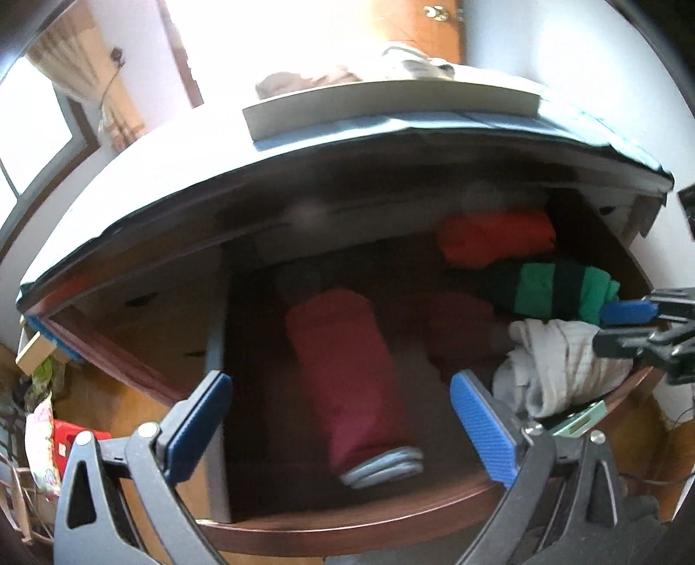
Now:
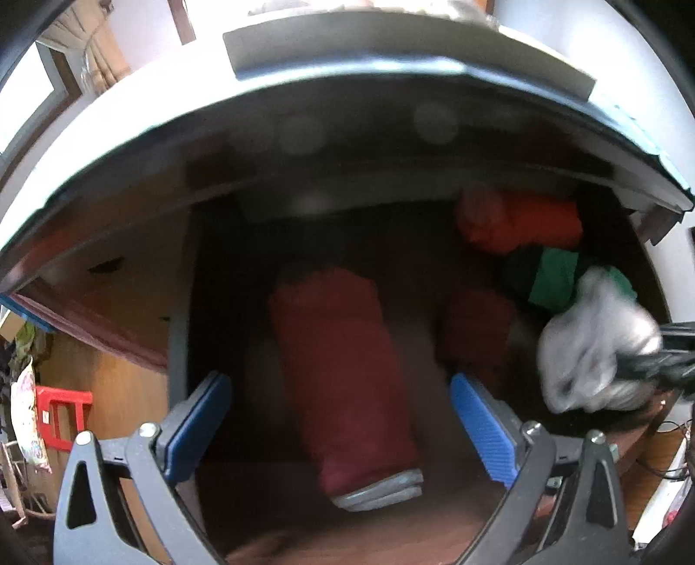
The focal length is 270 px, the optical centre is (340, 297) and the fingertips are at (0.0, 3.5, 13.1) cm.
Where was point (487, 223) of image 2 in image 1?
[464, 242]
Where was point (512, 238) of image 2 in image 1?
[488, 253]
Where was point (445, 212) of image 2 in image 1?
[428, 239]
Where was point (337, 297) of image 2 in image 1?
[342, 309]
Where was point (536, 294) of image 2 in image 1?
[517, 300]
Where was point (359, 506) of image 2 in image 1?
[363, 480]
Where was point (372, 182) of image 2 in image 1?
[364, 220]
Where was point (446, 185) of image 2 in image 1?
[427, 216]
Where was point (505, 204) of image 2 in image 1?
[478, 223]
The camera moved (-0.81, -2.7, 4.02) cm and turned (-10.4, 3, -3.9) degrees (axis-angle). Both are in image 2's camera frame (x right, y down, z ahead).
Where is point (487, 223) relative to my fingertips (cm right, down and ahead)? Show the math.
Same point in image 1: (464, 242)
Lens distortion: too large to triangulate
Depth by eye ≈ 19.0 cm
Right of the camera ≈ 12.0 cm
Down from the camera ≈ -6.1 cm
Offset = (right, down, depth) − fingertips = (12.0, -6.1, 19.0) − (0.0, 3.5, 13.1) = (12.0, -9.6, 5.9) cm
Is that point where the fingertips would close? no
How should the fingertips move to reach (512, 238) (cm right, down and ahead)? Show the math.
Same point in image 1: (488, 253)
Lens distortion: too large to triangulate
Depth by eye ≈ 18.9 cm
Right of the camera ≈ 14.5 cm
Down from the camera ≈ -4.9 cm
Offset = (right, down, depth) − fingertips = (14.5, -4.9, 18.9) − (0.0, 3.5, 13.1) = (14.5, -8.4, 5.8) cm
Is that point where the fingertips would close? no
